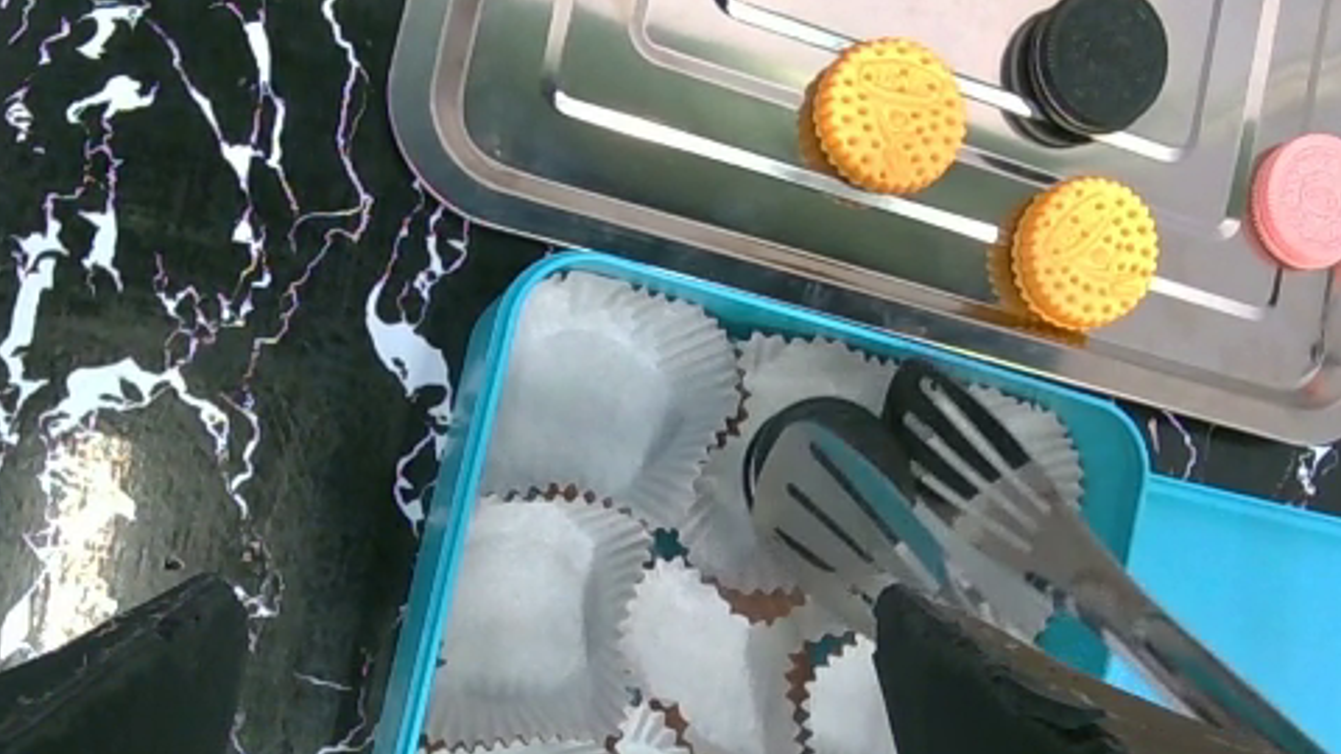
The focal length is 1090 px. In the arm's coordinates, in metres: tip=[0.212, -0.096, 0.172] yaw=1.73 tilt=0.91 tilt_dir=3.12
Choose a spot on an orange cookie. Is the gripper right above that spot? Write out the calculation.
Orange cookie: at (889, 113)
Going straight down, the gripper lands at: (461, 561)
Error right in the image ≈ 0.132 m
Error up in the image ≈ 0.133 m
Image right, in the arm's axes = (cos(yaw), sin(yaw)) = (cos(1.73), sin(1.73)) = (-0.159, 0.987)
Image up, in the arm's axes = (-sin(yaw), cos(yaw)) = (-0.987, -0.159)
Move = error right × image right + error up × image up = 0.132 × (-0.159, 0.987) + 0.133 × (-0.987, -0.159) = (-0.152, 0.109) m
Target = tip + move = (0.212, -0.096) + (-0.152, 0.109) = (0.060, 0.013) m
Length of the move = √((-0.152)² + 0.109²) = 0.187 m
Lined up (within 0.02 m)? 0.187 ≥ 0.02, so no
